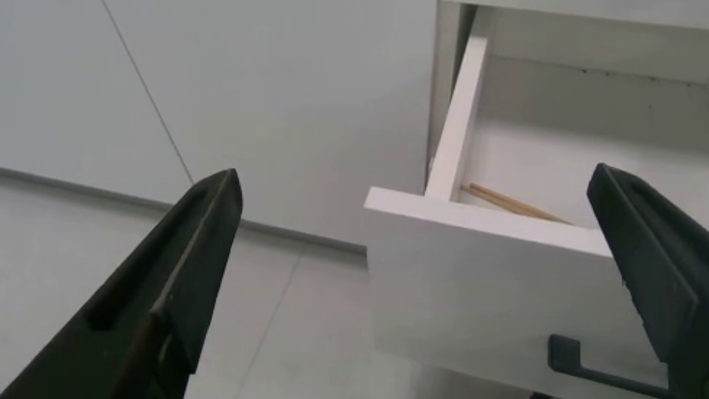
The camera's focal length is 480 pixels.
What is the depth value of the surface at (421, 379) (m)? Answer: 0.701 m
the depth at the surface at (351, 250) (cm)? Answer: 84.6 cm
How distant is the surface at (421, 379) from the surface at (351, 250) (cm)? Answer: 25.2 cm
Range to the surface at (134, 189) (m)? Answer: 0.822 m
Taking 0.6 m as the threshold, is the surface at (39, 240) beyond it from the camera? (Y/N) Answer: Y
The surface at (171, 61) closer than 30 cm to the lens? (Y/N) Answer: N
